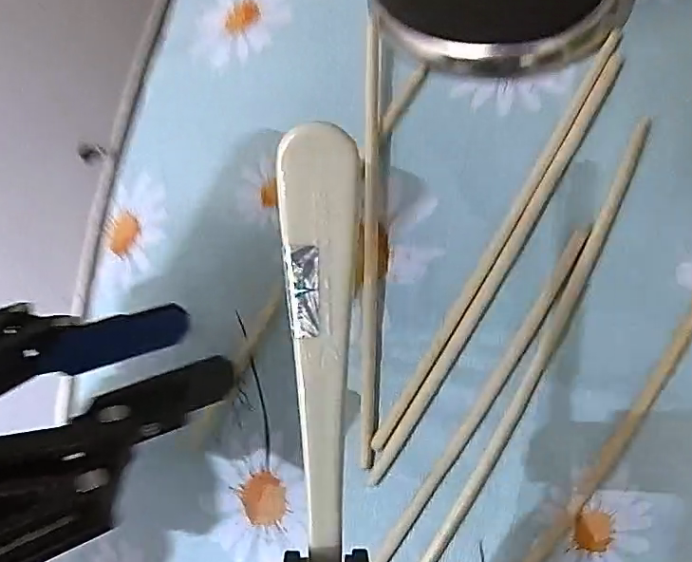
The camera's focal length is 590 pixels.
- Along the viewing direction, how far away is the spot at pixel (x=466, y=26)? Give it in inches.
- 7.7 inches
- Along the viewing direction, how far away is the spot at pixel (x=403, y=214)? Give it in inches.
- 9.3 inches
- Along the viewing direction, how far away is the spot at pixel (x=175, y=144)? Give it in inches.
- 11.7 inches
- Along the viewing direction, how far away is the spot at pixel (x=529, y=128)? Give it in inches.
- 8.7 inches
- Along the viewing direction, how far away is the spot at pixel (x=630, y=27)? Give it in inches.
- 8.4 inches
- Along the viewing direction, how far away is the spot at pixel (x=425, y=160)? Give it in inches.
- 9.3 inches
